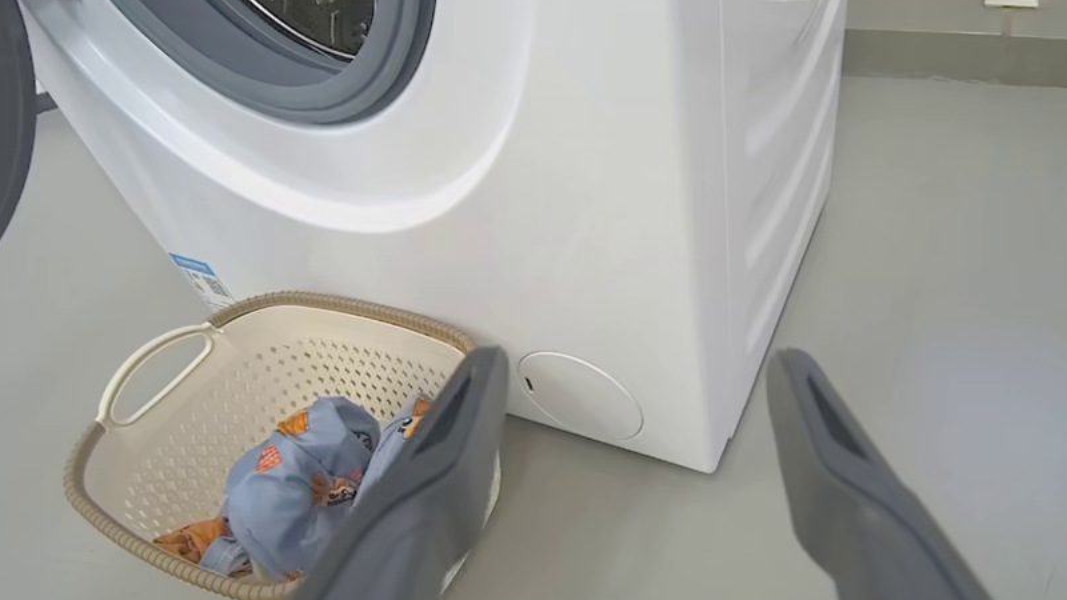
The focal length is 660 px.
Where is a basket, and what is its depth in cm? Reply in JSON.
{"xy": [299, 346], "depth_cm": 58.4}
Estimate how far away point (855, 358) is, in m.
0.60
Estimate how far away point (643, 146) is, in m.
0.32
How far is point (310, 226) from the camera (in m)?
0.50
